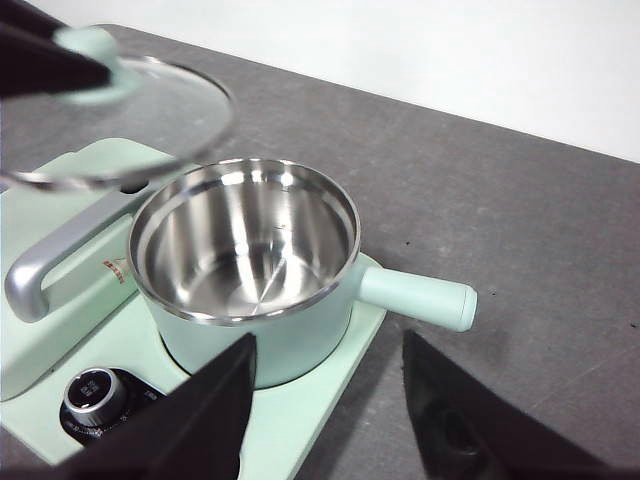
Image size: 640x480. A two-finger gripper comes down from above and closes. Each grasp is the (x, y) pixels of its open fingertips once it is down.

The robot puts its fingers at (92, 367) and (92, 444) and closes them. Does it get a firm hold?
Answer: Yes

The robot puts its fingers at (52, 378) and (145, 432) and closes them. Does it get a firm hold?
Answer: Yes

